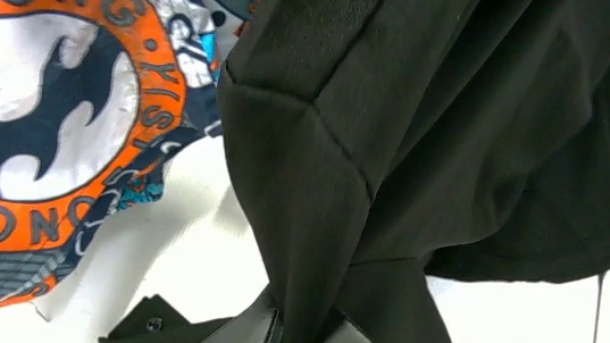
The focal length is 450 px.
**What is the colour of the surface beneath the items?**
The surface is white.

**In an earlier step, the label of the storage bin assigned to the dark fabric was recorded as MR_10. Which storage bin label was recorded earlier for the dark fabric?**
The storage bin label recorded for the dark fabric was MR_10.

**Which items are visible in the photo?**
A dark piece of fabric, a printed item with orange lettering, and a white surface are visible.

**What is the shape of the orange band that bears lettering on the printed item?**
A circular ring.

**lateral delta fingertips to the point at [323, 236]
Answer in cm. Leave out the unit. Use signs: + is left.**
-0.8

